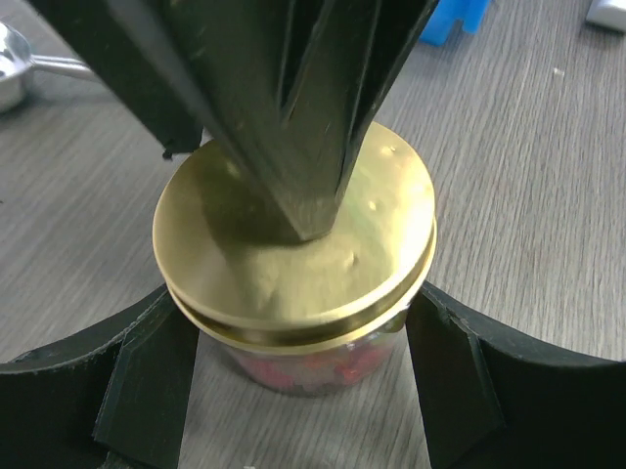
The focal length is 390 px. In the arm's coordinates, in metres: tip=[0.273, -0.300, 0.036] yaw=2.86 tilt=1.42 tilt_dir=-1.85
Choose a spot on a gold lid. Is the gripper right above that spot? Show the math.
Gold lid: pixel (293, 249)
Going straight down, the gripper lands at: (307, 305)
Gap right in the picture ~ -0.001 m
Gap up in the picture ~ -0.013 m, ignoring height (the point only appears above the landing spot because of the viewpoint)
Picture right, in the arm's axes = (cos(yaw), sin(yaw)) = (cos(2.86), sin(2.86)) = (-0.961, 0.278)
Picture up, in the arm's axes = (-sin(yaw), cos(yaw)) = (-0.278, -0.961)
Move = gap right * picture right + gap up * picture up = -0.001 * (-0.961, 0.278) + (-0.013) * (-0.278, -0.961) = (0.005, 0.012) m
New position = tip + move = (0.273, -0.300) + (0.005, 0.012) = (0.278, -0.288) m
Length of the move = sqrt(0.005**2 + 0.012**2) = 0.013 m
Lined up (within 0.02 m)? 0.013 < 0.02, so yes
